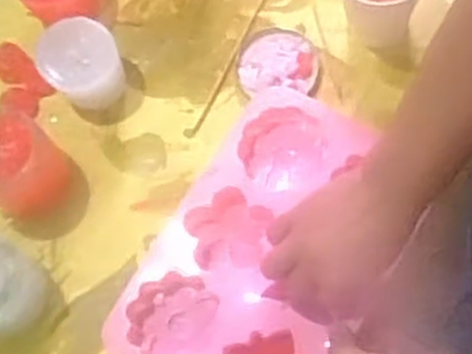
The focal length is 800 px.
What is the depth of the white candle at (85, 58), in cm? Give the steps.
Edges: (81, 16), (81, 109)
True size ≈ 7.8 cm
Size in the image = 109 - 16 = 93 px
Distance from the camera = focal length * true size / size in the image = 800 * 7.8 / 93 = 67.1 cm
